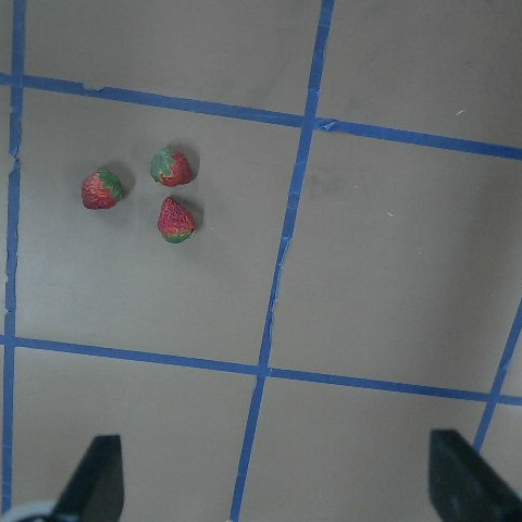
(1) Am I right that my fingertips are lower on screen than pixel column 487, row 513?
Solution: no
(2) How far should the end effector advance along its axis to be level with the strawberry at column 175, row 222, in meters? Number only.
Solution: 0.270
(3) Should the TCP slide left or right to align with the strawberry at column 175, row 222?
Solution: left
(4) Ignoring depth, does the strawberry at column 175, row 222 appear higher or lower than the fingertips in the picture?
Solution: higher
